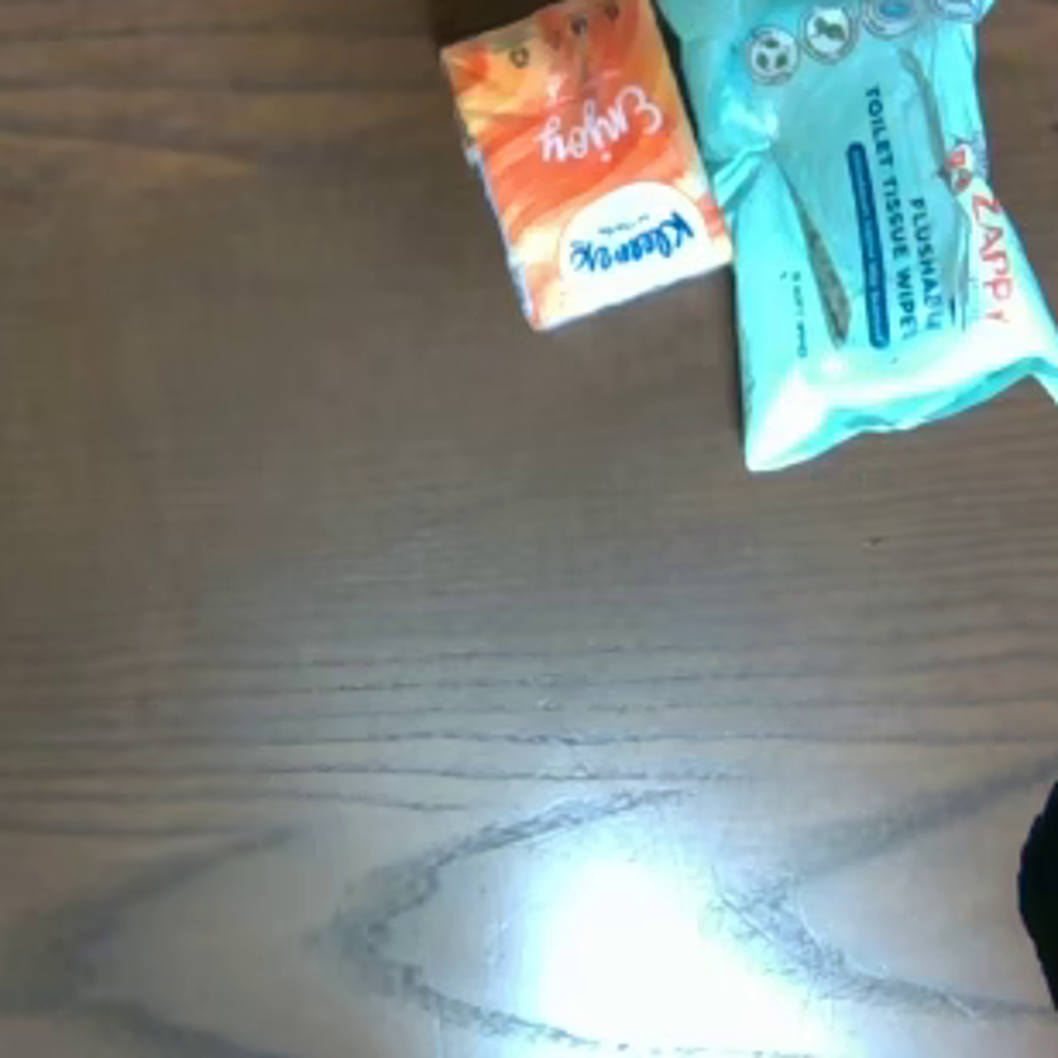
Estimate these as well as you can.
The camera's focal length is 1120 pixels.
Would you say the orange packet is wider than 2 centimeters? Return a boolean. True
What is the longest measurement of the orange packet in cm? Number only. 7.3
